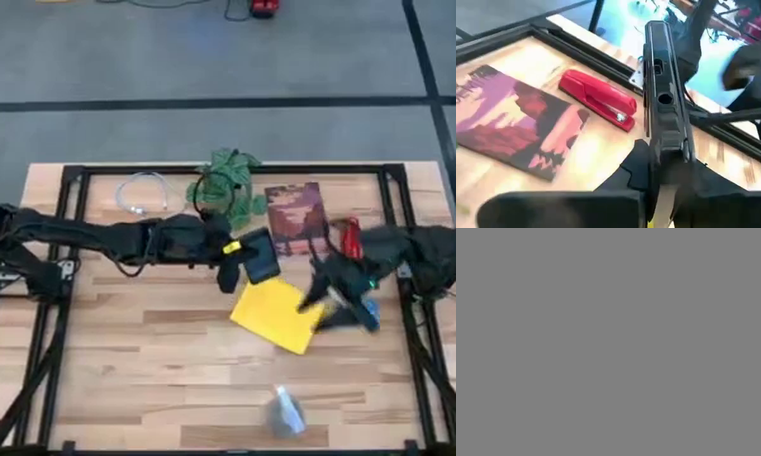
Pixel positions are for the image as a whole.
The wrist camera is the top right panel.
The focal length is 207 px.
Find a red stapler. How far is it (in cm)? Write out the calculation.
Location: (600, 99)
Edge pixels: (591, 110), (608, 83)
Apparent size = sqrt((608 - 591)**2 + (110 - 83)**2) = 32 px
Real size ~ 6.9 cm
Depth = focal length * real size / apparent size = 207 * 6.9 / 32 = 44.6 cm
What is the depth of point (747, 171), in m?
0.549
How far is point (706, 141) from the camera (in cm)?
56.8
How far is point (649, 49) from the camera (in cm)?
9.9
